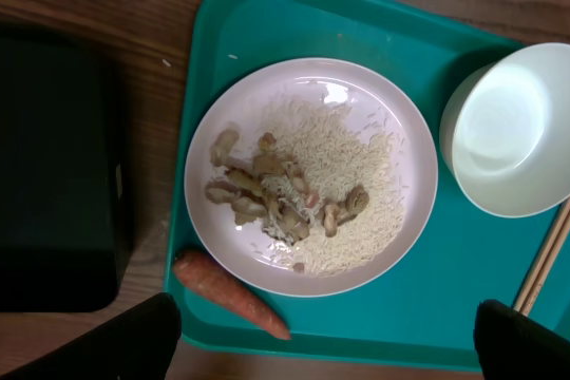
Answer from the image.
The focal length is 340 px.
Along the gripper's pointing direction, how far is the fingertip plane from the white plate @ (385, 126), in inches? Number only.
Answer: 7
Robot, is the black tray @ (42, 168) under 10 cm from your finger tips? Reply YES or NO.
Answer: NO.
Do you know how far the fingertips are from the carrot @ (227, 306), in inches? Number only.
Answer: 8
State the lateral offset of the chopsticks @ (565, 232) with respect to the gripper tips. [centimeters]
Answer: right: 22
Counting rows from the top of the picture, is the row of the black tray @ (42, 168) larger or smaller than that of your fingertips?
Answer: Smaller.
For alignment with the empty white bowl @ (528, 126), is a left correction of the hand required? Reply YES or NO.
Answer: NO.
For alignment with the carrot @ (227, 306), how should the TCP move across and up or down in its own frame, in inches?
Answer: left: 3, down: 5
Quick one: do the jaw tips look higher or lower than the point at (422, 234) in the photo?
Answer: Lower.
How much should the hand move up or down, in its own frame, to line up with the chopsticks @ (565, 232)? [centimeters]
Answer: down: 10
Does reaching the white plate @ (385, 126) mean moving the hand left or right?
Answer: right
